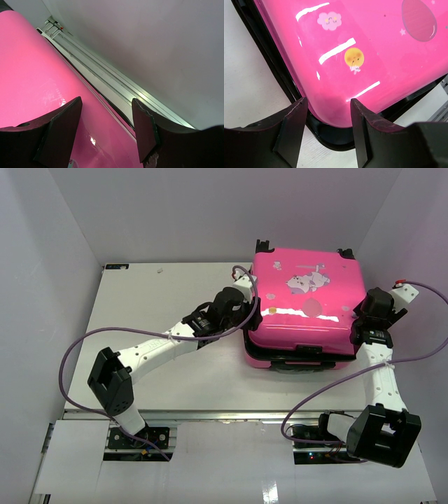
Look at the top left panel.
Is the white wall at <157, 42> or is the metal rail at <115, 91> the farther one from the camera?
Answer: metal rail
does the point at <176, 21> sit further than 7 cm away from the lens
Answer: yep
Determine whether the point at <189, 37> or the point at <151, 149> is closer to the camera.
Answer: point at <151, 149>
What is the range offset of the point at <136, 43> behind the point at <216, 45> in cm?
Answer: 9.7
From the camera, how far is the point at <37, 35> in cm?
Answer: 20.6
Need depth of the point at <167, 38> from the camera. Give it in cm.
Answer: 19.6
